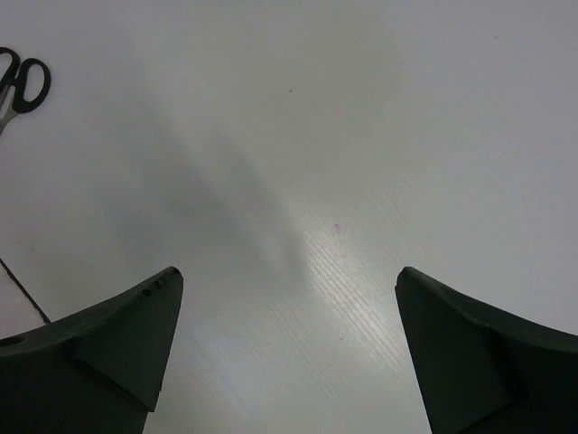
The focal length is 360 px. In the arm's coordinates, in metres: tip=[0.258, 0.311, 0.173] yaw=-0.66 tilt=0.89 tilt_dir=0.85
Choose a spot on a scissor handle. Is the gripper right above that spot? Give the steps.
Scissor handle: pixel (21, 106)
Going straight down, the gripper lands at: (276, 254)
Error right in the picture ≈ -0.231 m
Error up in the picture ≈ 0.137 m
Picture right, in the arm's axes = (cos(yaw), sin(yaw)) = (cos(-0.66), sin(-0.66)) = (0.790, -0.613)
Picture up, in the arm's axes = (-sin(yaw), cos(yaw)) = (0.613, 0.790)
Move = error right × picture right + error up × picture up = -0.231 × (0.790, -0.613) + 0.137 × (0.613, 0.790) = (-0.099, 0.250) m
New position = tip + move = (0.258, 0.311) + (-0.099, 0.250) = (0.159, 0.561) m
Length of the move = √((-0.099)² + 0.250²) = 0.269 m
Lined up (within 0.02 m)? 0.269 ≥ 0.02, so no
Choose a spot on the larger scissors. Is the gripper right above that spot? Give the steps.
Larger scissors: pixel (14, 77)
Going straight down, the gripper lands at: (276, 254)
Error right in the picture ≈ -0.236 m
Error up in the picture ≈ 0.162 m
Picture right, in the arm's axes = (cos(yaw), sin(yaw)) = (cos(-0.66), sin(-0.66)) = (0.790, -0.613)
Picture up, in the arm's axes = (-sin(yaw), cos(yaw)) = (0.613, 0.790)
Move = error right × picture right + error up × picture up = -0.236 × (0.790, -0.613) + 0.162 × (0.613, 0.790) = (-0.087, 0.273) m
New position = tip + move = (0.258, 0.311) + (-0.087, 0.273) = (0.171, 0.584) m
Length of the move = √((-0.087)² + 0.273²) = 0.287 m
Lined up (within 0.02 m)? 0.287 ≥ 0.02, so no
